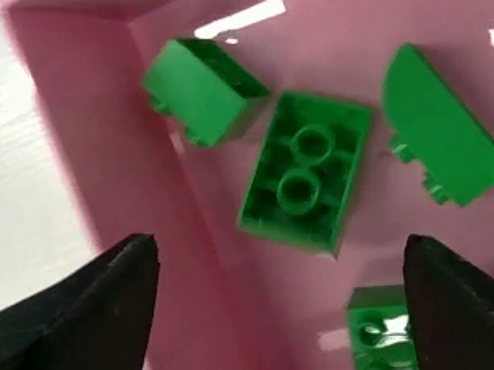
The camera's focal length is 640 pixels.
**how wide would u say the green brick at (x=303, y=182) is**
32 millimetres

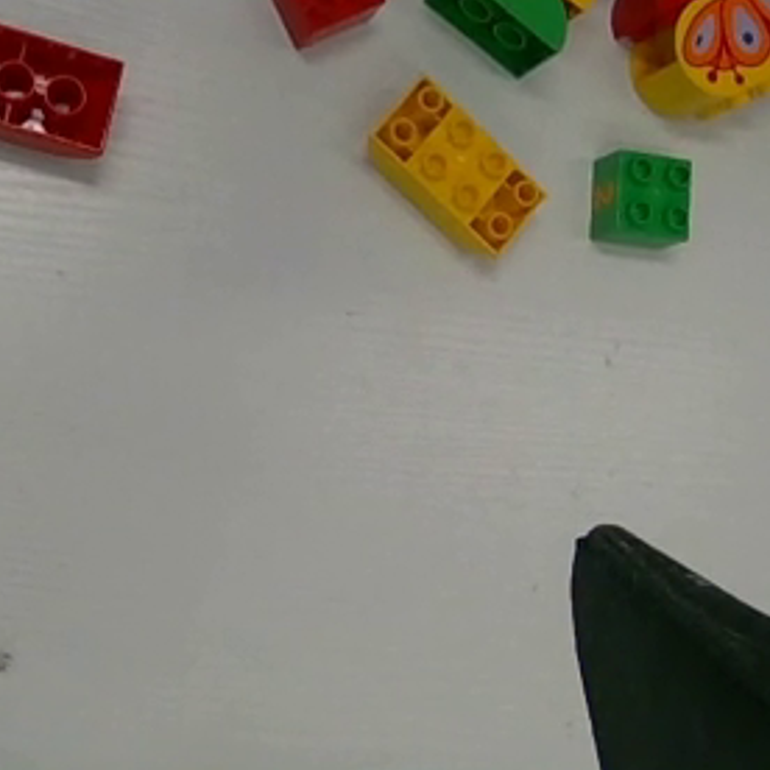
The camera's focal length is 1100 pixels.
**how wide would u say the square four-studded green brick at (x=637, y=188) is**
36 millimetres

